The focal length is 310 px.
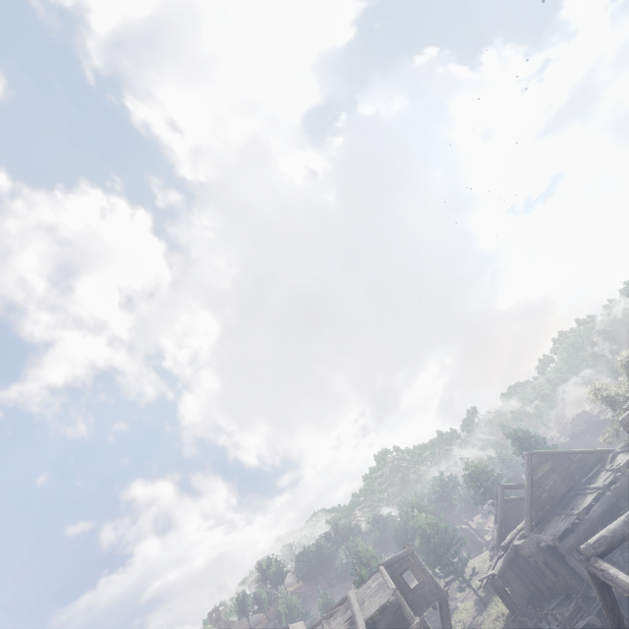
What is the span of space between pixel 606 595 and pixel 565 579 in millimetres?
13242

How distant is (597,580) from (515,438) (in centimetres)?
3476

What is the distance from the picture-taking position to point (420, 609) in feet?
62.0

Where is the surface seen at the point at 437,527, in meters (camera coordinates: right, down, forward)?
(13.75, 23.72, 35.06)

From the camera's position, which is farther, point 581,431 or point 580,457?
point 581,431

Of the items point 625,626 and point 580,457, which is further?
point 580,457

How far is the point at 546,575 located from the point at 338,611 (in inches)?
531

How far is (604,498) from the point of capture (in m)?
18.0

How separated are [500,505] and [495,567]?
20.2 ft

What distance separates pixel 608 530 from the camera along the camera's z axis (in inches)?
355

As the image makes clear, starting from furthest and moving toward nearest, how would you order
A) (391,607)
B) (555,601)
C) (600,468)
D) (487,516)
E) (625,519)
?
1. (487,516)
2. (600,468)
3. (555,601)
4. (391,607)
5. (625,519)

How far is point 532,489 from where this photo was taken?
827 inches

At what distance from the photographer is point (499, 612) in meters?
27.6

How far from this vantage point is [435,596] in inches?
752

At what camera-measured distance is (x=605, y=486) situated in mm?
18266

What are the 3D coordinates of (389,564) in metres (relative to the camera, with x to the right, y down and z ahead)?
(4.89, 16.28, 20.47)

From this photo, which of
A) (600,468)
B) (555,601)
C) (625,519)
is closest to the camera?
(625,519)

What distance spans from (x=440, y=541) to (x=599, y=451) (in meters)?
20.8

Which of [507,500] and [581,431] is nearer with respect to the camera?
[507,500]

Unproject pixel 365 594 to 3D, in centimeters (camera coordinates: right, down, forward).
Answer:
(310, 1711, 1925)

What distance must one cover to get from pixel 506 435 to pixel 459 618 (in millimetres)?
19582

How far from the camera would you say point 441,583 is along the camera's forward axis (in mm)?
49500

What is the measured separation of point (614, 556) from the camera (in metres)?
17.5
